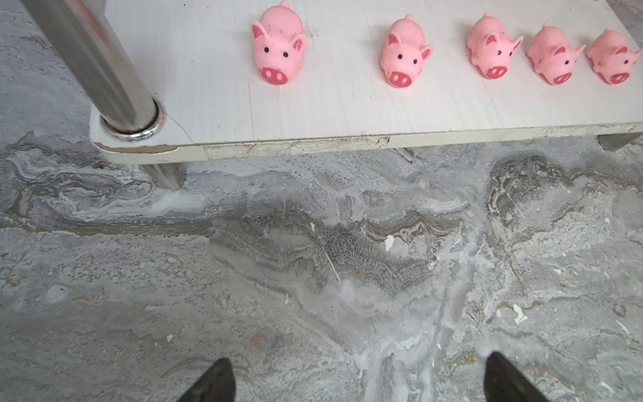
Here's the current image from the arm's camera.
Find the distance between the spot at column 221, row 243 and the camera. Roughly is fine. Reply in plain English.
Close to 229mm.

Find the distance between the spot at column 424, row 109 and the camera. Roughly is fine. Reply in plain English.
Close to 216mm.

Find the distance between the spot at column 421, row 135 and the camera. Roughly is fine. Reply in plain English.
Close to 210mm.

Find the distance between the spot at column 249, row 347 and the camera. Roughly is fine. Reply in plain English.
Close to 205mm.

Find the distance between the spot at column 141, row 352 and the camera. Roughly is fine. Reply in plain English.
Close to 200mm.

Find the distance between the spot at column 97, row 84 and the camera. Roughly is fine. Reply in plain English.
Close to 150mm.

So how far away from us is the spot at column 162, row 25 in this picture? Roughly is fine. Reply in plain English.
213mm from the camera.

